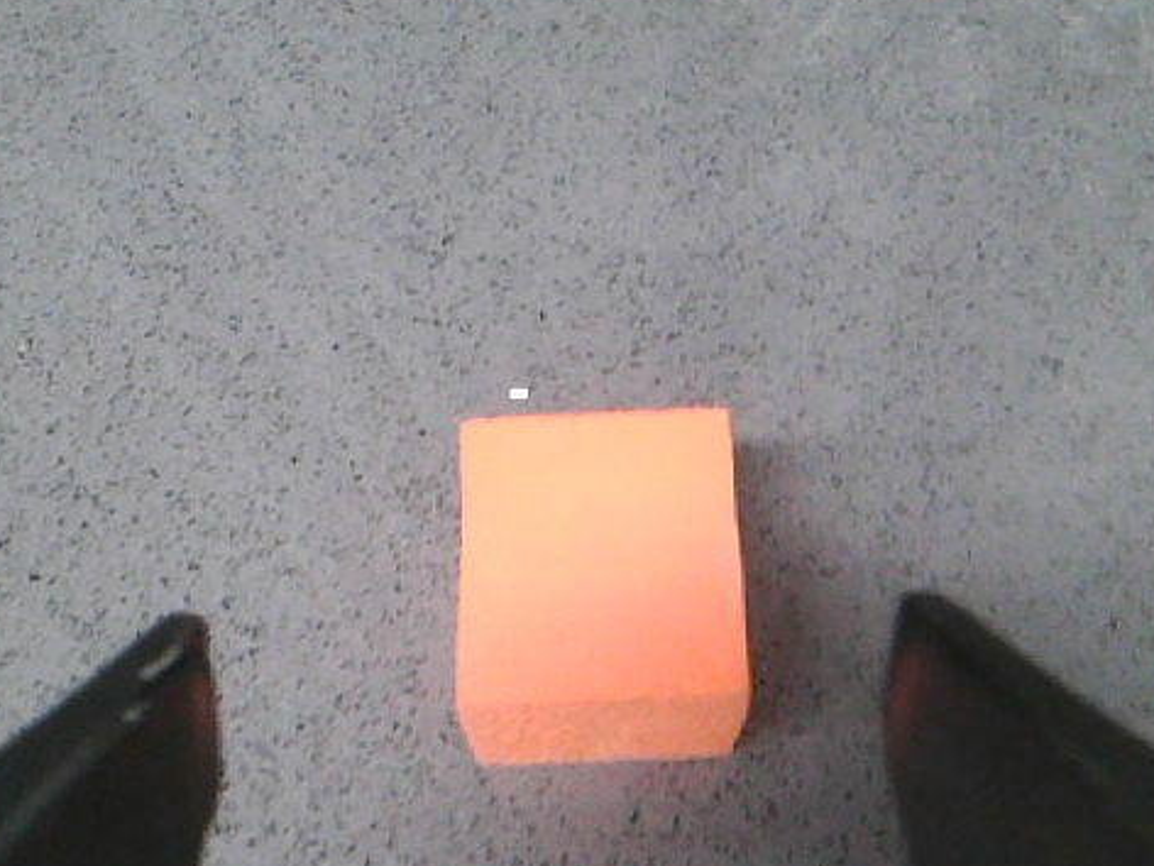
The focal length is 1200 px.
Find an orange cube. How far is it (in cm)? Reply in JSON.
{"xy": [600, 603], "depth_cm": 24.5}
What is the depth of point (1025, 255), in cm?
35.6
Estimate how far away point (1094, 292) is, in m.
0.35
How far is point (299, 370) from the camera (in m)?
0.35
